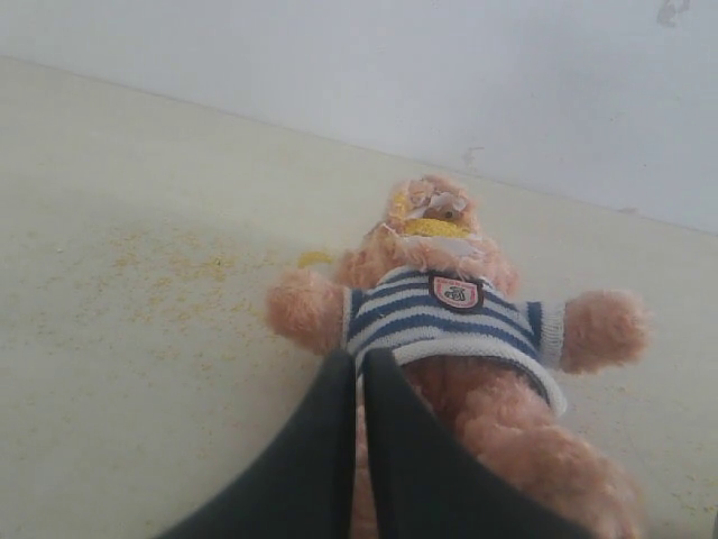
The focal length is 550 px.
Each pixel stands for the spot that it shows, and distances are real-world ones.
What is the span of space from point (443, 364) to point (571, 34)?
467mm

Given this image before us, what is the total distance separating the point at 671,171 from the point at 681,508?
1.495 ft

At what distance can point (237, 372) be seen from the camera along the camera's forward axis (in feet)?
1.129

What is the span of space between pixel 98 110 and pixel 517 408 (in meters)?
0.529

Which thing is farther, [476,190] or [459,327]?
[476,190]

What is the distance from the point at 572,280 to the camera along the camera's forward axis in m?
0.544

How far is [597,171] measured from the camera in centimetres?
68.5

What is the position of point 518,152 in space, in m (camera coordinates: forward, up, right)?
(0.677, 0.113, 0.198)

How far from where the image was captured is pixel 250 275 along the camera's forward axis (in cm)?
42.4

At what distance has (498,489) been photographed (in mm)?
71

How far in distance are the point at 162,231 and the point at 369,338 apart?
0.732 feet

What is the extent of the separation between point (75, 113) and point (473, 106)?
432 mm

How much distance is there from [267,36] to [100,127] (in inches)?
7.99

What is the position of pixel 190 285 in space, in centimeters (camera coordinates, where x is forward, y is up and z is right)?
(39.8, -3.0, -12.0)

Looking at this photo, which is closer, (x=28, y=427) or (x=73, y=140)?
(x=28, y=427)

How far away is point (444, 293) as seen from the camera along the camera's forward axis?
1.049 feet

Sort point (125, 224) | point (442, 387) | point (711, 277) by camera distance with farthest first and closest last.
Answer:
point (711, 277)
point (125, 224)
point (442, 387)

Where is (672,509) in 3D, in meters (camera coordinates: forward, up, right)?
(0.342, -0.163, 0.194)

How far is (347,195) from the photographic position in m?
0.572

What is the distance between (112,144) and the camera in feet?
1.764

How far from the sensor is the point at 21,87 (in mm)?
587

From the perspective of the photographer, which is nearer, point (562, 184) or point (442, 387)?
point (442, 387)

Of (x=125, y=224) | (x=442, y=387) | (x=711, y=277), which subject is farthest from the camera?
(x=711, y=277)
